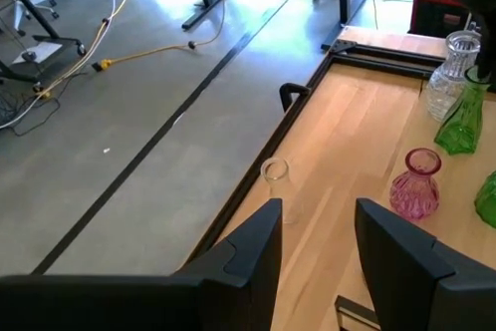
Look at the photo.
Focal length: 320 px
Query: How far does the hand have to reach forward to get level with the pink translucent bottle-shaped vase at (414, 197) (cm)? Round it. Use a full sentence.
Result: For the fingertips to be even with the pink translucent bottle-shaped vase at (414, 197), the arm must advance 25 cm.
Query: For the pink translucent bottle-shaped vase at (414, 197), what's the left/right correction for the gripper (cm)? Round it. Use a full sentence.
Result: The left/right displacement of the pink translucent bottle-shaped vase at (414, 197) relative to the tool tip is 14 cm to the right.
